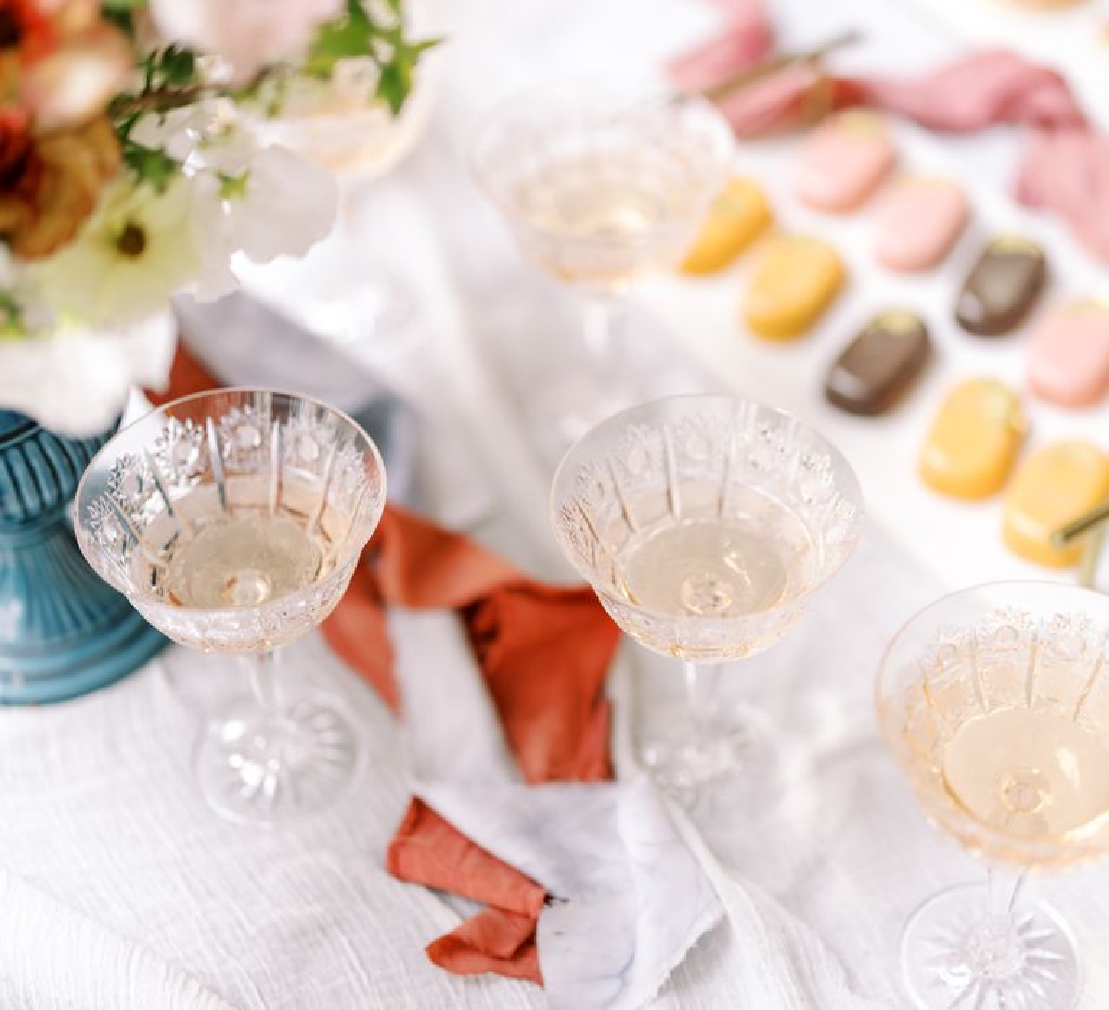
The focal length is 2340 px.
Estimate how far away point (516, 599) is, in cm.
83.3
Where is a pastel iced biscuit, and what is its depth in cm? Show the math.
Position in the image: (973, 440)
Edges: (945, 494), (1002, 384)
Apparent size = √((1002 - 945)² + (494 - 384)²) = 124 px
Actual size ≈ 4.6 cm
Depth = focal length × actual size / apparent size = 2340 × 4.6 / 124 = 86.8 cm
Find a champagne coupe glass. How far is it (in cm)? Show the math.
Position in the image: (243, 570)
Edges: (208, 393), (290, 817)
Apparent size = √((290 - 208)² + (817 - 393)²) = 432 px
Actual size ≈ 14.4 cm
Depth = focal length × actual size / apparent size = 2340 × 14.4 / 432 = 78.0 cm
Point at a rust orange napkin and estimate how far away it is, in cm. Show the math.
Position in the image: (520, 681)
Edges: (182, 348), (537, 980)
Apparent size = √((537 - 182)² + (980 - 348)²) = 725 px
Actual size ≈ 25.6 cm
Depth = focal length × actual size / apparent size = 2340 × 25.6 / 725 = 82.6 cm
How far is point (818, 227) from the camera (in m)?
0.982
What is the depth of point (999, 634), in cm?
73.1
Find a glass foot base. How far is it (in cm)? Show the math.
Position in the image: (988, 955)
Edges: (901, 944), (1079, 968)
Apparent size = √((1079 - 901)² + (968 - 944)²) = 180 px
Actual size ≈ 5.7 cm
Depth = focal length × actual size / apparent size = 2340 × 5.7 / 180 = 74.1 cm
